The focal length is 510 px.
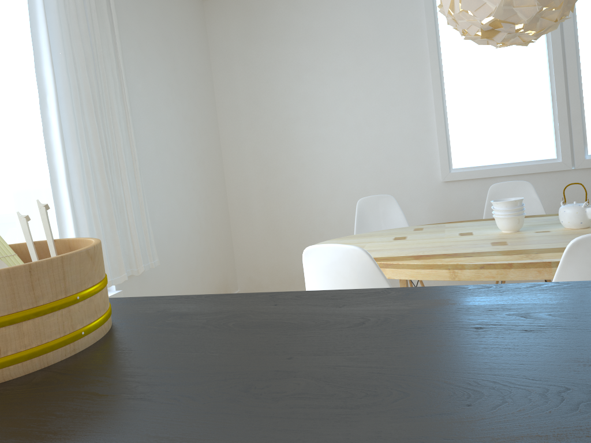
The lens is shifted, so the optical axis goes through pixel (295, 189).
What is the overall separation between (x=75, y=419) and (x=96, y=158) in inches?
99.4

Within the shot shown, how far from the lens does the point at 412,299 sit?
2.55 ft

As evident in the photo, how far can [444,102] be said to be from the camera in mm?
4002

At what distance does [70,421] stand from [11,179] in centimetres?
235

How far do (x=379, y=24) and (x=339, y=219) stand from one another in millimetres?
1635

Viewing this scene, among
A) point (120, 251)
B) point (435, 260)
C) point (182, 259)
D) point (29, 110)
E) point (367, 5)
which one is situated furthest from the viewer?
point (367, 5)

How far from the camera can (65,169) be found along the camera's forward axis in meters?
2.63

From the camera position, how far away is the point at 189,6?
4.28 meters

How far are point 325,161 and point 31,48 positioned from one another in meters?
2.39

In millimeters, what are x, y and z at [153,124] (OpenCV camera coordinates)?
(-1001, -457, 3593)

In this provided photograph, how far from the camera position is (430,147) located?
13.4 feet

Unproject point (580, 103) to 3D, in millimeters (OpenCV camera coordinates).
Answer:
(2083, -626, 3728)

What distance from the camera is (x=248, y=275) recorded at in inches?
183

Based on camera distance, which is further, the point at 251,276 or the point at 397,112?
the point at 251,276

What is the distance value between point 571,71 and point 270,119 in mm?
2353

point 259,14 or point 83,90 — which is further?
point 259,14

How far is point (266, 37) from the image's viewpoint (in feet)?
14.5

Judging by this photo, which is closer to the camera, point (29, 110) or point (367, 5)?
point (29, 110)

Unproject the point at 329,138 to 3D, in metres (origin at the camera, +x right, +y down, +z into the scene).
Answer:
(0.29, -0.43, 4.32)

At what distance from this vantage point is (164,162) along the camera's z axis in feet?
12.1

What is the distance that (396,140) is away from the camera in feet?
13.7

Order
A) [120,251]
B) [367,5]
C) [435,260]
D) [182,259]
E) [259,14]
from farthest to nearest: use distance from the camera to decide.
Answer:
[259,14] > [367,5] > [182,259] > [120,251] > [435,260]

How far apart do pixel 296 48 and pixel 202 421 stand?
162 inches
